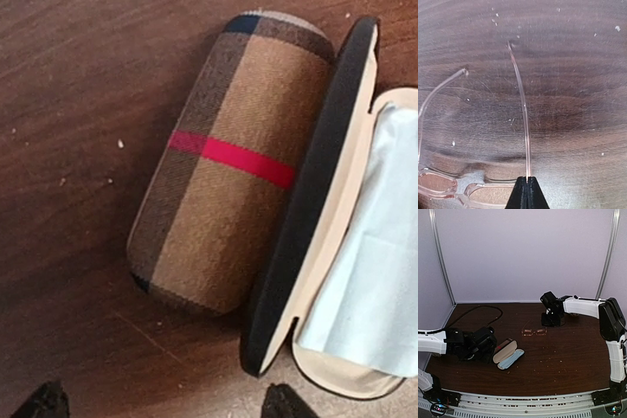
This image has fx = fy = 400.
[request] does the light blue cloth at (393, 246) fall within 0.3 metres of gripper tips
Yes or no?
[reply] yes
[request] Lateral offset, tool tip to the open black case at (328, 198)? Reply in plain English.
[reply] Maybe 0.055 metres to the right.
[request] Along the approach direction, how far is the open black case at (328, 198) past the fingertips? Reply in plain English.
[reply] 0.054 metres forward.
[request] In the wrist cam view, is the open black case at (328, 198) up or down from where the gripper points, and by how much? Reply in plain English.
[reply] Moving 0.034 metres up aligns it.
